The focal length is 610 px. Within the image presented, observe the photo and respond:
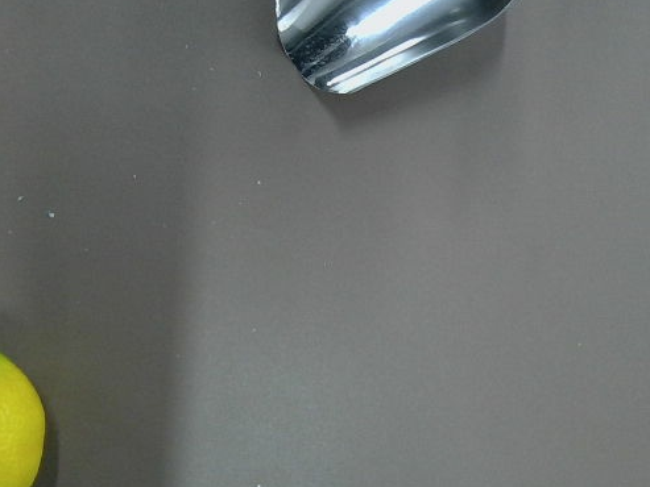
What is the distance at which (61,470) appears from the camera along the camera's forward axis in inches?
14.34

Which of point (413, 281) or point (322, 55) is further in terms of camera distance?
point (413, 281)

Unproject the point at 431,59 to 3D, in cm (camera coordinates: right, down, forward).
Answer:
(6.3, -10.8, 35.5)

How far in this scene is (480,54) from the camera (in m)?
0.356

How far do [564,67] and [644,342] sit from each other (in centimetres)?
17.7

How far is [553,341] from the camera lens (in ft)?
1.209

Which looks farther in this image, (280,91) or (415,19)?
(280,91)

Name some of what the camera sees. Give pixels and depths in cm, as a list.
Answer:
- metal scoop (394,0): 33.1 cm

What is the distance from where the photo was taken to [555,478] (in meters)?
0.374

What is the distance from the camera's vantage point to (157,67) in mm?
351

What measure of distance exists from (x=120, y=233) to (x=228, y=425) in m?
0.129

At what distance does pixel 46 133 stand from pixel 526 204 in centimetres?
28.2

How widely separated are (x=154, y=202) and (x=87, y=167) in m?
0.042

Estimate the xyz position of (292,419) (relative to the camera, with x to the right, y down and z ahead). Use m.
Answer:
(-0.020, 0.105, 0.367)

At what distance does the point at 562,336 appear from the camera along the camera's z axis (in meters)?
0.369

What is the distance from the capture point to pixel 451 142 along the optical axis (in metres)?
0.359

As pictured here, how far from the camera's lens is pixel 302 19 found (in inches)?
13.27
